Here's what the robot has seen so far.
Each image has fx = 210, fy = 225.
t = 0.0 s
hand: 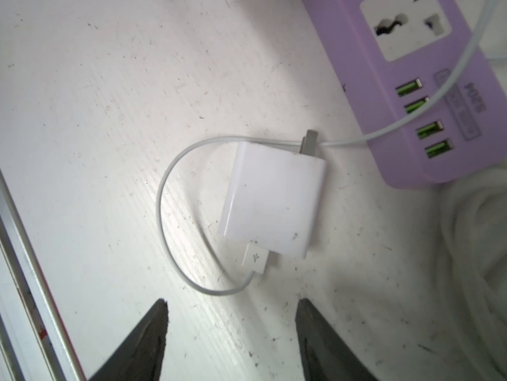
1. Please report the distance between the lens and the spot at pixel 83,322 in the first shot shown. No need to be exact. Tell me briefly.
142mm from the camera.
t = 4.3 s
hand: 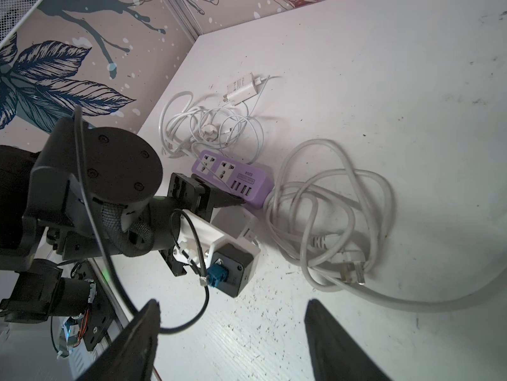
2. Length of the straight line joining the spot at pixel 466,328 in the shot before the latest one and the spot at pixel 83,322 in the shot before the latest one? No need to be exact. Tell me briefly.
roughly 238mm
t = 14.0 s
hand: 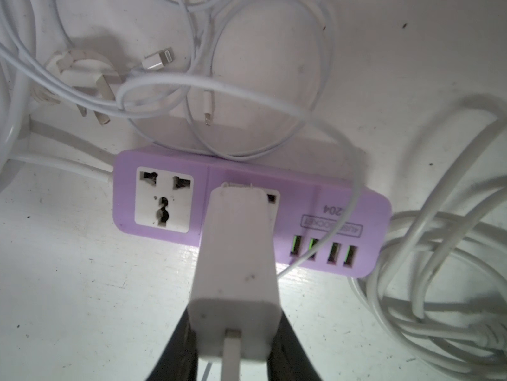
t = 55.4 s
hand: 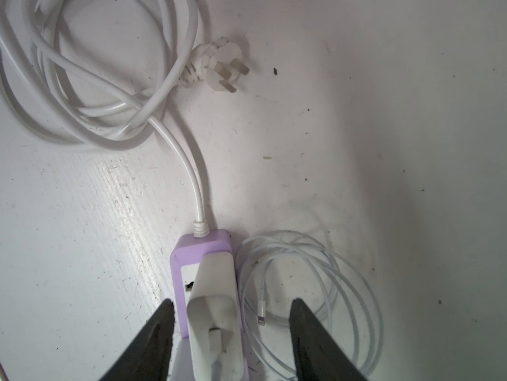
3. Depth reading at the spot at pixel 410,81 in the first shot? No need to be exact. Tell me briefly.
It's 114mm away.
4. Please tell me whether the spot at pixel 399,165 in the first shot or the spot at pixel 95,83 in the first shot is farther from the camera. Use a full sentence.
That would be the spot at pixel 95,83 in the first shot.
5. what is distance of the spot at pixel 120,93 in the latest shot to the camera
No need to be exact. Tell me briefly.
The depth is 150mm.
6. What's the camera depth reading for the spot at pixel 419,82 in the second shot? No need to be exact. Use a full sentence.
The camera is 298mm from the spot at pixel 419,82 in the second shot.
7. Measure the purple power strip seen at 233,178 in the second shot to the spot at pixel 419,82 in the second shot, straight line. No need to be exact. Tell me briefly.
I get 275mm.
